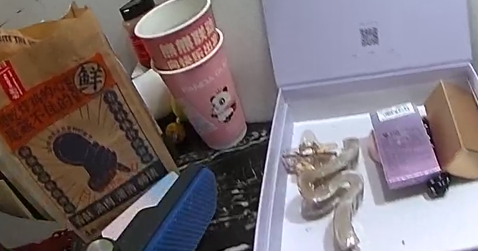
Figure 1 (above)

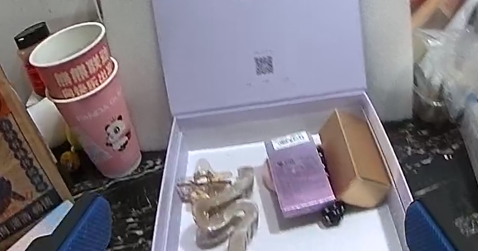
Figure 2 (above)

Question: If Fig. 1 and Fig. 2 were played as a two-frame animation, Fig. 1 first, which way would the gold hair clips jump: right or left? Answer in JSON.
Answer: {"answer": "left"}

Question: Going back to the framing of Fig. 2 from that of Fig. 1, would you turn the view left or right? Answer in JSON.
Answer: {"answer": "right"}

